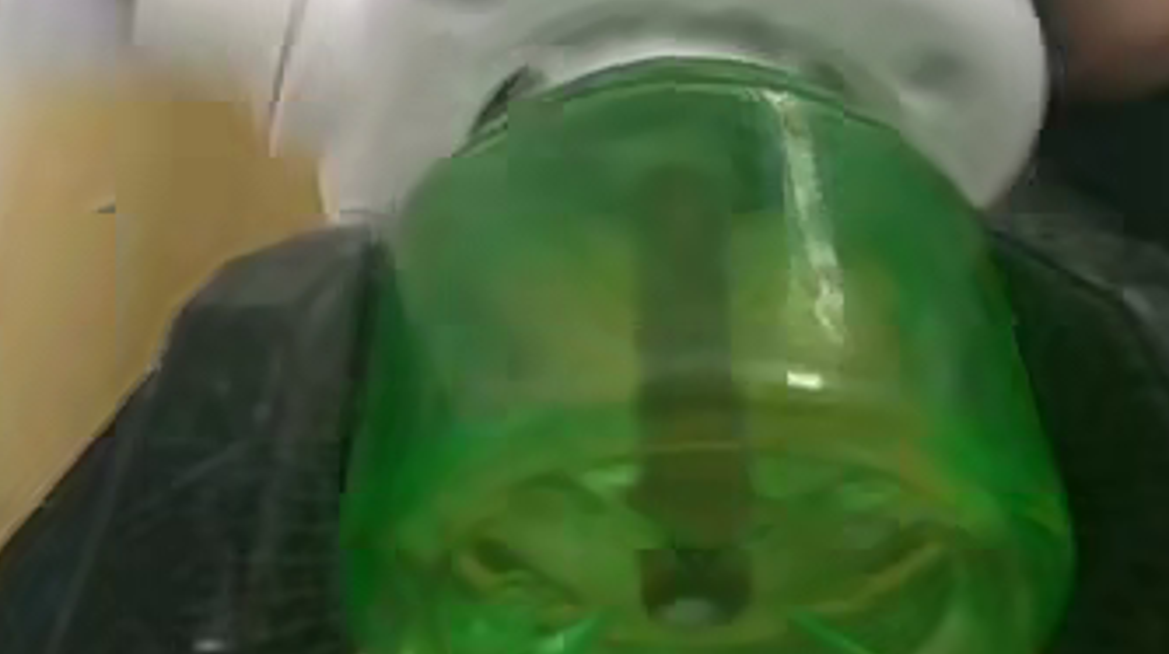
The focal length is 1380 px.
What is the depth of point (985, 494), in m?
0.08
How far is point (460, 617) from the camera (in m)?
0.08
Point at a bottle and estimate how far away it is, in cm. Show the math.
Pixel: (687, 438)
Endpoints: (362, 416), (1037, 416)
Size in the image = 1037 - 362 = 675 px
Real size ≈ 4.0 cm
Distance = focal length · real size / size in the image = 1380 · 4.0 / 675 = 8.2 cm
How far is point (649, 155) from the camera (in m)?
0.09
